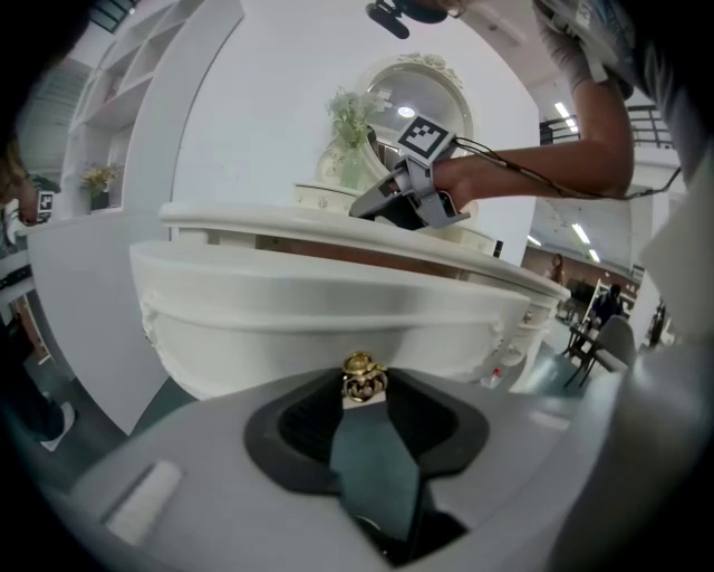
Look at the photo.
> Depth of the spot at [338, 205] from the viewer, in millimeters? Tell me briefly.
Measured from the camera, the spot at [338, 205] is 437 millimeters away.
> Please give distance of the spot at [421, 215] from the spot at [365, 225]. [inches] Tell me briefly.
The spot at [421, 215] and the spot at [365, 225] are 4.3 inches apart.
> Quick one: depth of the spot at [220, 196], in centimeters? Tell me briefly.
The camera sees the spot at [220, 196] at a depth of 49.5 centimeters.
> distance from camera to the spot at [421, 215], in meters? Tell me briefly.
The distance from the camera to the spot at [421, 215] is 0.238 meters.
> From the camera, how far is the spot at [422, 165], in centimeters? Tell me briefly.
The spot at [422, 165] sits 18.6 centimeters from the camera.
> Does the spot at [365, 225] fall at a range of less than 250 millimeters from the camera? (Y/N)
Y.
